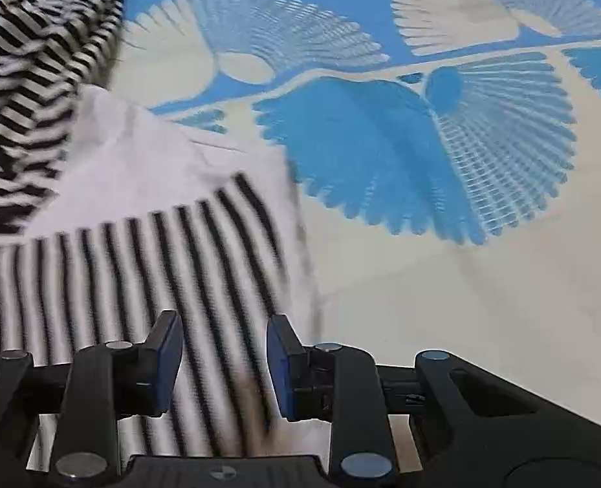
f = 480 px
Give me the range from the camera to the small black-and-white striped hoodie at (49, 244). (in centimeters)
=> about 29.1 centimeters
Which is closer: the spot at pixel (440, 57), the spot at pixel (215, 366)?
=> the spot at pixel (215, 366)
Say which is nearer to the lens: the spot at pixel (343, 440) or the spot at pixel (550, 112).
=> the spot at pixel (343, 440)
